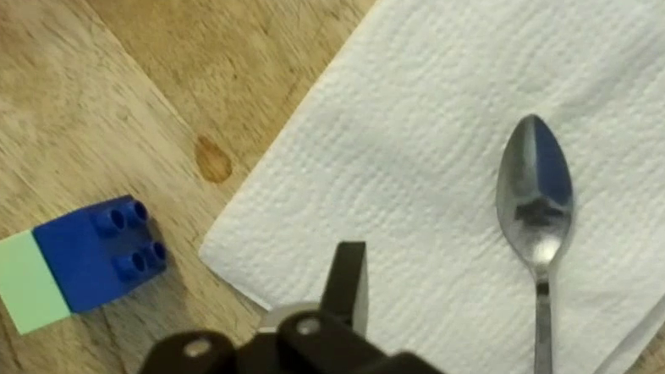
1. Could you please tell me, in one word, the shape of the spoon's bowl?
Oval
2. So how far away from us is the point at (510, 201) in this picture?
20.6 cm
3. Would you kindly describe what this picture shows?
A spoon rests on a white paper towel on a wooden surface, with a blue and pale green toy block to the left and part of a dark gripper at the bottom edge.
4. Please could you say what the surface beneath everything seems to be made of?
It seems to be made of wood.
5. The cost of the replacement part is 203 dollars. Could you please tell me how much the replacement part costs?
203 dollars
